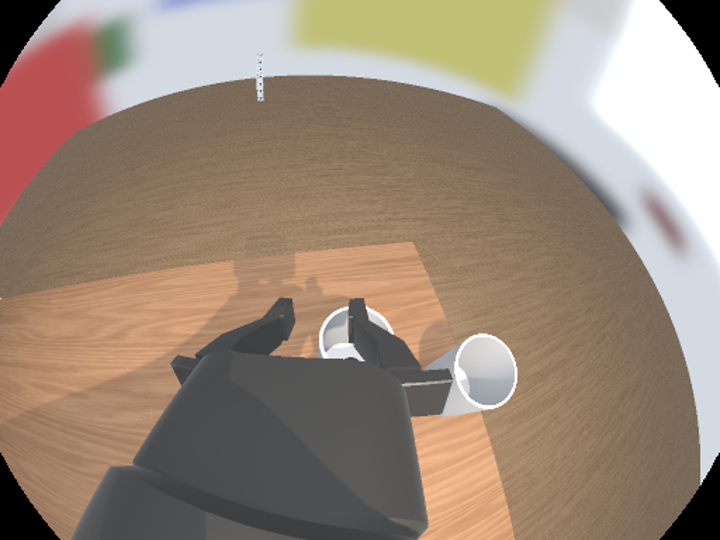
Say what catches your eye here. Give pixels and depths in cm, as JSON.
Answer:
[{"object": "mug", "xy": [478, 374], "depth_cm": 27.2}]

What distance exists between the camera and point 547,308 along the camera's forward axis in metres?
1.171

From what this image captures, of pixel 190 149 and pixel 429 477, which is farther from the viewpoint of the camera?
pixel 190 149

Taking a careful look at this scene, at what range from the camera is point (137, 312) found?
0.268 meters

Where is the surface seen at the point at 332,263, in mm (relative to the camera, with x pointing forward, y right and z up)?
(374, -41, 9)

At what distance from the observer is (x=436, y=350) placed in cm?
31.8

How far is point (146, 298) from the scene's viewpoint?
284 millimetres

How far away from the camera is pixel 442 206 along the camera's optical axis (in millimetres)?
1509

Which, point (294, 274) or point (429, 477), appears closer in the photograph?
point (429, 477)

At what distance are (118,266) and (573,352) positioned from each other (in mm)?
2566

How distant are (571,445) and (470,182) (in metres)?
1.910

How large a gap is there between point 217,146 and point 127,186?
0.803 m

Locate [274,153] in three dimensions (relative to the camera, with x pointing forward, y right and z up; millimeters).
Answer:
(1593, -608, 829)

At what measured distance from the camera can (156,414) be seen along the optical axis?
0.664 ft

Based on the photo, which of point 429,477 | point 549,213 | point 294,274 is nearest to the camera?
point 429,477

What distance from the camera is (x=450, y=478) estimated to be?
217 mm

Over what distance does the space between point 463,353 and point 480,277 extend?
1068 millimetres

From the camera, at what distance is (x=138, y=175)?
4.345ft
